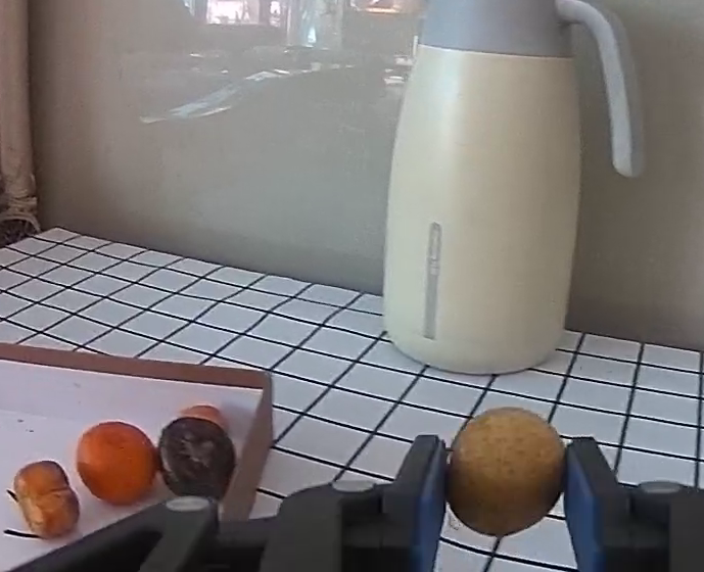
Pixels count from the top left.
Please tell me the depth of the spot at pixel x=50, y=457 as seen from the camera. Give it in metres. 0.399 m
Which object has the greater depth, the spot at pixel x=579, y=414 or the spot at pixel x=45, y=92? the spot at pixel x=45, y=92
Now determine: the spot at pixel x=39, y=17 or the spot at pixel x=463, y=368, which is farther from the camera? the spot at pixel x=39, y=17
What's the distance from my viewpoint to the spot at pixel x=158, y=356 (metres)? 0.531 m
The spot at pixel x=408, y=6: less than 0.9 m from camera? Return a boolean. true
Could you tell me how far apart the spot at pixel x=158, y=356 and the spot at pixel x=39, y=17 really are (metres)? 0.481 m
